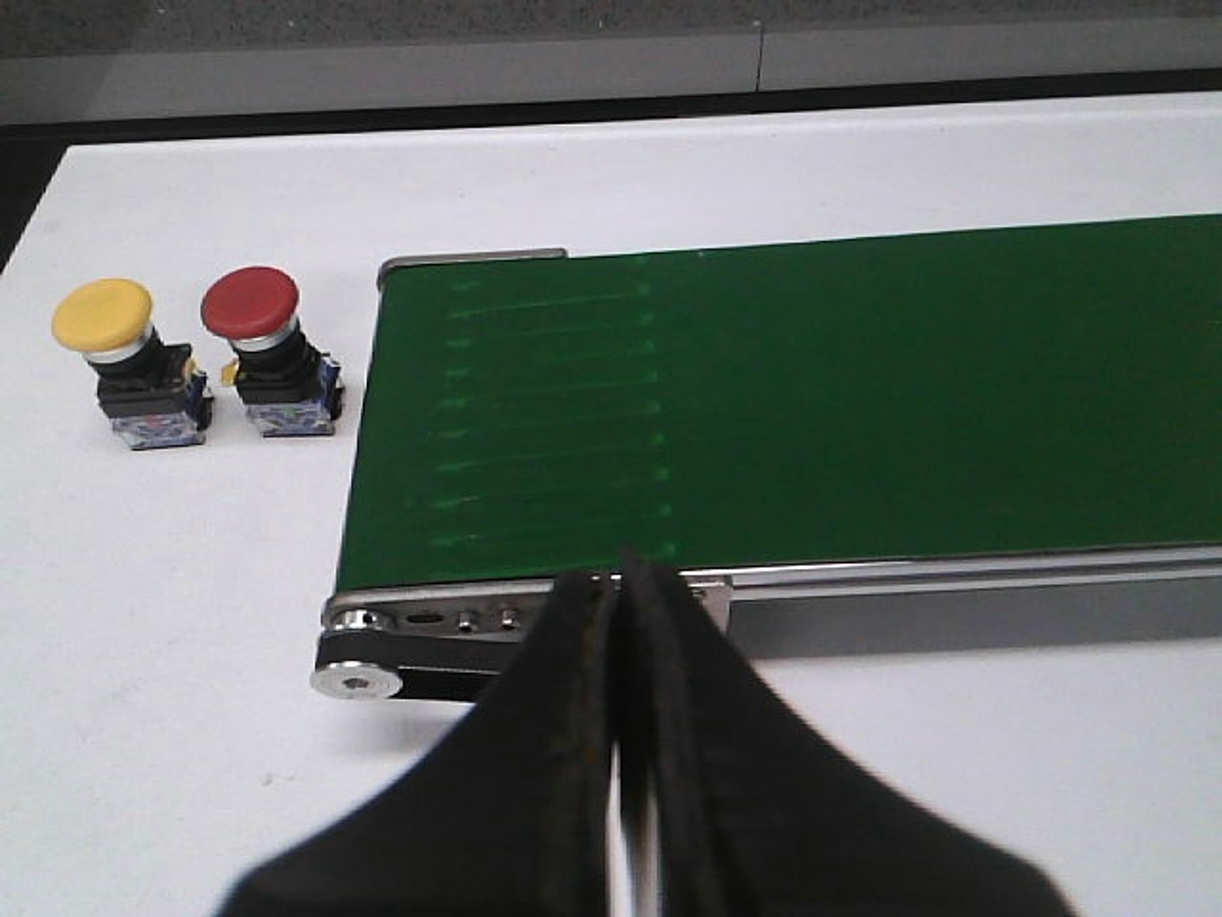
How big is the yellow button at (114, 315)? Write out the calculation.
Actual span ≈ 3.6 cm
Opposite edges: (56, 315), (149, 315)
Span in pixels = 149 − 56 = 93 px
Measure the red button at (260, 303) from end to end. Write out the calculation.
Actual span ≈ 3.7 cm
Opposite edges: (203, 303), (296, 303)
Span in pixels = 296 − 203 = 93 px
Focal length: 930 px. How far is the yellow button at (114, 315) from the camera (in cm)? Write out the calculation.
Depth = focal length × actual span ÷ span in pixels = 930 × 3.6 ÷ 93 = 36.0 cm
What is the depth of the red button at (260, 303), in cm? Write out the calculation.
Depth = focal length × actual span ÷ span in pixels = 930 × 3.7 ÷ 93 = 37.0 cm
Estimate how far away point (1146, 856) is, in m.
0.308
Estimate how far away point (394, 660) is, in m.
0.290
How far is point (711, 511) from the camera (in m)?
0.316
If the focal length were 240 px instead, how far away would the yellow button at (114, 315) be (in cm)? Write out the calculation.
Depth = focal length × actual span ÷ span in pixels = 240 × 3.6 ÷ 93 = 9.3 cm
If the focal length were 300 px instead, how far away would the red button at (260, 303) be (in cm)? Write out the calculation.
Depth = focal length × actual span ÷ span in pixels = 300 × 3.7 ÷ 93 = 11.9 cm
